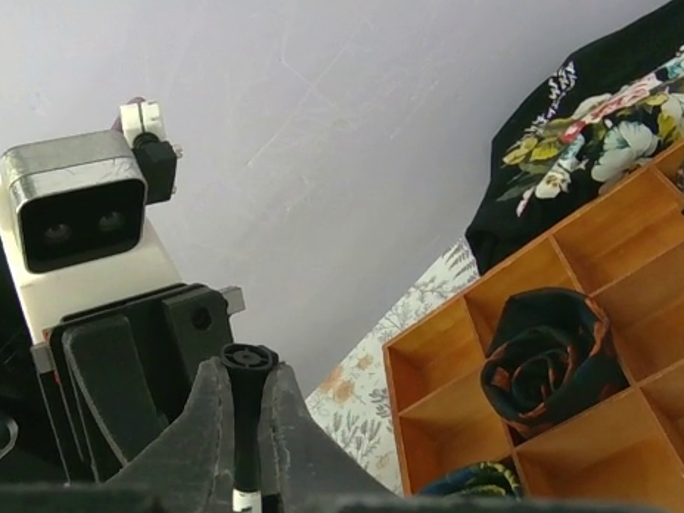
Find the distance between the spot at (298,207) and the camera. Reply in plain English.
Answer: Roughly 69.3 cm from the viewpoint.
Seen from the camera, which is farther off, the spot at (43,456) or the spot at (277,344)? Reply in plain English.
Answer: The spot at (277,344).
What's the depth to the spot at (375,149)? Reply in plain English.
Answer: Maybe 70.0 cm.
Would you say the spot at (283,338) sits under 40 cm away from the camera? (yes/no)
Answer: no
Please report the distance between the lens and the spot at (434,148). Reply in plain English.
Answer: The depth is 72.1 cm.
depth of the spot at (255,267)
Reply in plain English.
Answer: The spot at (255,267) sits about 70.1 cm away.
